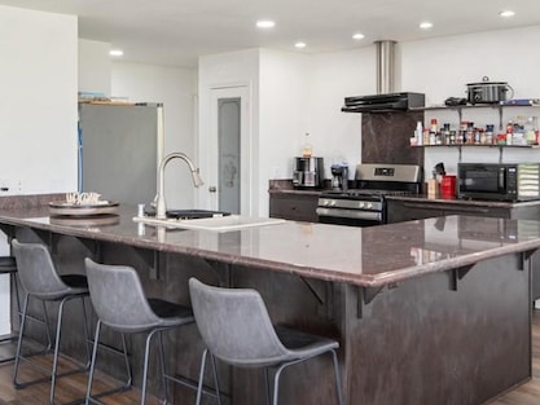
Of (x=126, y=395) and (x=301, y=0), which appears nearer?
(x=126, y=395)

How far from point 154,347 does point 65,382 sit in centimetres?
69

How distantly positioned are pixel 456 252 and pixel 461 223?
123 cm

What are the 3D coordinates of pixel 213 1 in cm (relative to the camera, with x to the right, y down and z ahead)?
(-40, -140, 476)

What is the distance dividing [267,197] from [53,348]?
3026mm

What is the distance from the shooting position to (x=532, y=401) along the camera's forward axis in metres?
3.55

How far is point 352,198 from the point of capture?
6.21 metres

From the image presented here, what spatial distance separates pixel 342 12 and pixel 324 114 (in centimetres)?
218

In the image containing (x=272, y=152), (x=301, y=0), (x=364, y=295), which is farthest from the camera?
(x=272, y=152)

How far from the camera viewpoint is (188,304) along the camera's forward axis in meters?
3.43

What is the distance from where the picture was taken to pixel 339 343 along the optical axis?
2.70 metres

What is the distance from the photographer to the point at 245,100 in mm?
6997

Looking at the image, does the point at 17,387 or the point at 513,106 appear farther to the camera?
the point at 513,106

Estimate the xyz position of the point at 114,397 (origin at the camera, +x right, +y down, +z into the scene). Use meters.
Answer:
(-0.84, 1.06, 3.64)

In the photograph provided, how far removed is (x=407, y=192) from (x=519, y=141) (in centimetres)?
118

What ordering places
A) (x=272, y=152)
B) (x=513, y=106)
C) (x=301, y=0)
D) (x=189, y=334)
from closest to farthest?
(x=189, y=334) < (x=301, y=0) < (x=513, y=106) < (x=272, y=152)

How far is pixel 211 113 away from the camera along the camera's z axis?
24.2 feet

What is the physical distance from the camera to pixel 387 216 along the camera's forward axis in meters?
6.07

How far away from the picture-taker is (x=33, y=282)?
11.9 feet

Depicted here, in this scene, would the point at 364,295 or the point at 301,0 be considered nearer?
the point at 364,295

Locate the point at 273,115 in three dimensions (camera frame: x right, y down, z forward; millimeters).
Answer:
(41, -896, 6982)

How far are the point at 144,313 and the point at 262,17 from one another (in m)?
3.10

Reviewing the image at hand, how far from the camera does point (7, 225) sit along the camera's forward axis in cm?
487
